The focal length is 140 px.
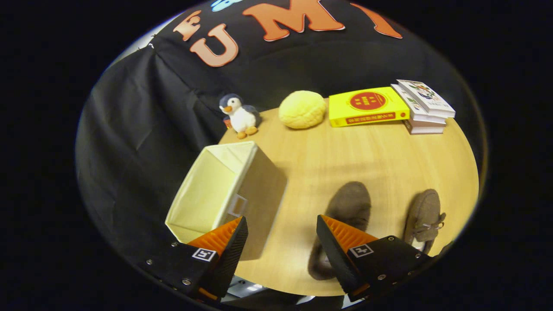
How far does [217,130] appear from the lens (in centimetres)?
99.3

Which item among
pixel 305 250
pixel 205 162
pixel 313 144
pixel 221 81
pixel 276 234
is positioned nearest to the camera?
pixel 305 250

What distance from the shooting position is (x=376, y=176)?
0.291m

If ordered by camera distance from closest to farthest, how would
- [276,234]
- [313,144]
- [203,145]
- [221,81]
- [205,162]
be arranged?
[276,234], [205,162], [313,144], [221,81], [203,145]

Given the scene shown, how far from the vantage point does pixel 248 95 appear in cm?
75.6

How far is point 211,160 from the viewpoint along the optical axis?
0.370 meters

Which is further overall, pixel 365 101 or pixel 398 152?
pixel 365 101

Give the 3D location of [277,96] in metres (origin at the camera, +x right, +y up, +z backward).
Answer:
(-0.016, 0.405, -0.708)

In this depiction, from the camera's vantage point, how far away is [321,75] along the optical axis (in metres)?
0.515

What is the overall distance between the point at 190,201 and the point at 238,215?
0.607 ft

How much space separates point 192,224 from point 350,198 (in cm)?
40.7

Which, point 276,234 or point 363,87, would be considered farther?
point 363,87

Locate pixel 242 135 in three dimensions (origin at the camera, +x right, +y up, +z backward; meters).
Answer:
(-0.174, 0.132, -0.619)

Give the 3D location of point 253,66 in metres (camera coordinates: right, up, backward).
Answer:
(-0.135, 0.554, -0.558)

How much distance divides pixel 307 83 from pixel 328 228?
2.257 feet

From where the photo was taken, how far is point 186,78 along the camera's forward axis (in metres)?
0.661

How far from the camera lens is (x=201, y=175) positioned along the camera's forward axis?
34.3cm

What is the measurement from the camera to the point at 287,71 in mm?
546

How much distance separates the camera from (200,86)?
2.409 ft

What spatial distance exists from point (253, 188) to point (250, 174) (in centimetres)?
3.2

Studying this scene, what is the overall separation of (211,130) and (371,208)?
42.98 inches

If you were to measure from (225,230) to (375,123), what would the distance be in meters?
0.496
